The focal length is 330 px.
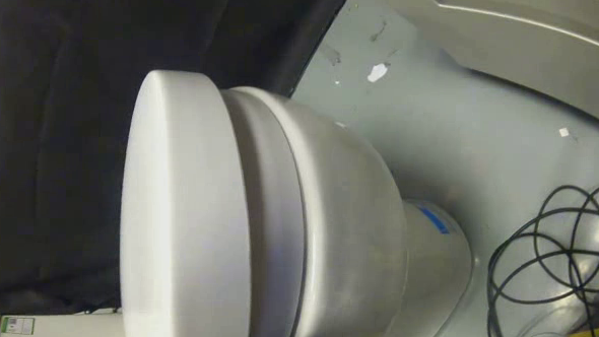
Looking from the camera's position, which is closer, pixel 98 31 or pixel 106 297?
pixel 98 31

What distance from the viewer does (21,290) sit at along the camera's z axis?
885mm

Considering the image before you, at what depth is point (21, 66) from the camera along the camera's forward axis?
2.134 ft

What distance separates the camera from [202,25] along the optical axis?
99.1cm

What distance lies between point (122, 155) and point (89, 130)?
16.7 cm

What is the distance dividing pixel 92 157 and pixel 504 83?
1230 millimetres

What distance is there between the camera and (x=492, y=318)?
356 mm

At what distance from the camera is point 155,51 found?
932 millimetres

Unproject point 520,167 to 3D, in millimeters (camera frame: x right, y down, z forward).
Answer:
(467, -32, 573)

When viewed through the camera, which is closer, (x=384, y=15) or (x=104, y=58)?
(x=104, y=58)

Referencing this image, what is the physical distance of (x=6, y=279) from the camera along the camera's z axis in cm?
82.4

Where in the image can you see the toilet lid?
(179, 216)

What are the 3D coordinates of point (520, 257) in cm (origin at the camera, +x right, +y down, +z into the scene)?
(33.5, 12.4, 38.6)

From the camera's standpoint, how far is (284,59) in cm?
128.5

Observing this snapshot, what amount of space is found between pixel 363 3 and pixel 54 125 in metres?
1.286

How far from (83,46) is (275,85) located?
0.779m

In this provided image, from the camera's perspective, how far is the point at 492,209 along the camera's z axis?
1.925ft

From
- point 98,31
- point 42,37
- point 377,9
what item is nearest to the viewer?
point 42,37
